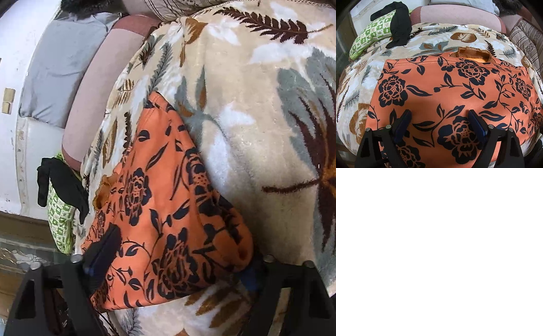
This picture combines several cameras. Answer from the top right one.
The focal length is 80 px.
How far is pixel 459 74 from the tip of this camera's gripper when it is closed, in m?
0.076

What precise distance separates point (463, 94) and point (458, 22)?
0.513 meters

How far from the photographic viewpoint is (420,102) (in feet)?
0.402

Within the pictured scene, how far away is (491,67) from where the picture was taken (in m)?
0.164

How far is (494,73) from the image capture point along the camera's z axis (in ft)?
0.502

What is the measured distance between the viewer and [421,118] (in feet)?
0.352

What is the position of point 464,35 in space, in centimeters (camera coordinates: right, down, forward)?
(12.5, -26.0, 31.4)

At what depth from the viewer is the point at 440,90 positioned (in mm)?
134

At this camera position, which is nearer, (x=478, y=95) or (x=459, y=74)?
(x=478, y=95)

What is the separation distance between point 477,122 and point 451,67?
12.2 centimetres

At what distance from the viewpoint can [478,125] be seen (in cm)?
7.5

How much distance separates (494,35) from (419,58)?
0.548 metres

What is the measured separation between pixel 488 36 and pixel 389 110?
1.864 feet

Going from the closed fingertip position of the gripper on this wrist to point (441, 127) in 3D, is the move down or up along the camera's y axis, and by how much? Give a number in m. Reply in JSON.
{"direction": "down", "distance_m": 0.019}

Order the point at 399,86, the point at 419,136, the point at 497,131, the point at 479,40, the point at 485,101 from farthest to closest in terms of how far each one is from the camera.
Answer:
the point at 479,40, the point at 399,86, the point at 485,101, the point at 419,136, the point at 497,131

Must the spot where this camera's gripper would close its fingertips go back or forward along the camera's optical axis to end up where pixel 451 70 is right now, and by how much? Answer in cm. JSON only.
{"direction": "forward", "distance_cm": 2.9}

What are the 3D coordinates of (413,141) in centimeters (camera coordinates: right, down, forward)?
(-3.6, 7.4, 8.9)

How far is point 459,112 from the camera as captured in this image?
4.30 inches

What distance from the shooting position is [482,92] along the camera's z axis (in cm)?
12.7

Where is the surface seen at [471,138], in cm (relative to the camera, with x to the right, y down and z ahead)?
(4.3, 6.7, 8.4)

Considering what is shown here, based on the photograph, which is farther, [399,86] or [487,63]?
[487,63]

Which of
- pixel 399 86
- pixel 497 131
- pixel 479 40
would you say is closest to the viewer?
pixel 497 131

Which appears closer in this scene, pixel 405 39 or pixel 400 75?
pixel 400 75

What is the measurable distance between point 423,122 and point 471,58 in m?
0.215

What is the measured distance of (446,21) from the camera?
37.8 cm

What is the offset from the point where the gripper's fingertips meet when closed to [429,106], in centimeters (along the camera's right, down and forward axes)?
(-1.4, -0.7, -1.2)
